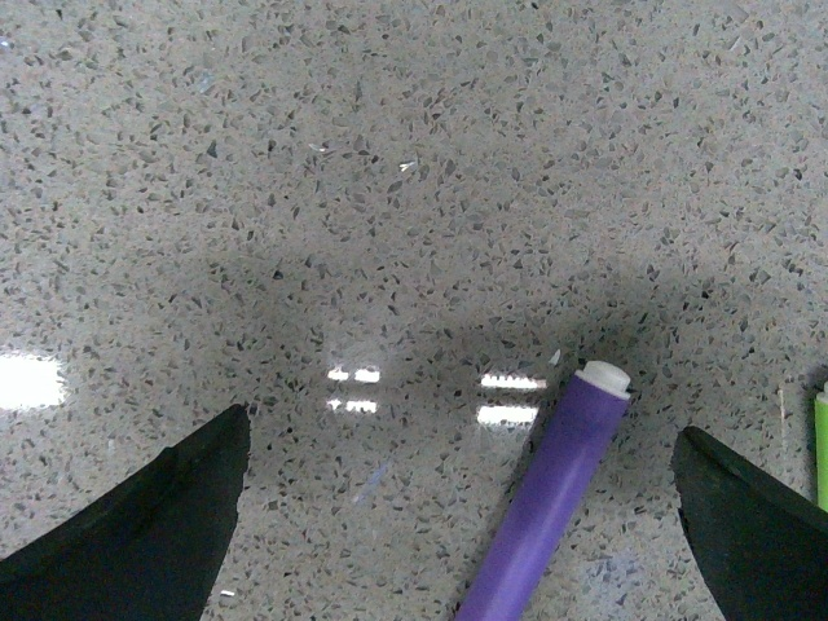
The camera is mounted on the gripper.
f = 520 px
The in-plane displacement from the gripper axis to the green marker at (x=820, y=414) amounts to 0.100 m right and 0.022 m down.
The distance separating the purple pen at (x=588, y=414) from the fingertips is 0.044 m.
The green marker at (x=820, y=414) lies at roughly 0.137 m from the camera.
